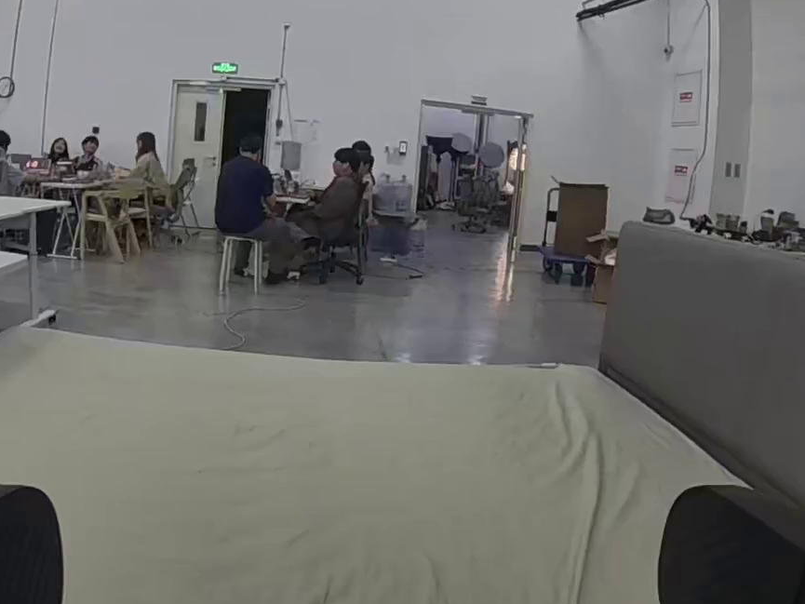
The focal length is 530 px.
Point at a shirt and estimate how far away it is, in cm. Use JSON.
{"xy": [245, 185], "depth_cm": 412.7}
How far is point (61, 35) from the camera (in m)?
6.614
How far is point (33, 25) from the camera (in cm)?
653.7
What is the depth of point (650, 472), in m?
0.985
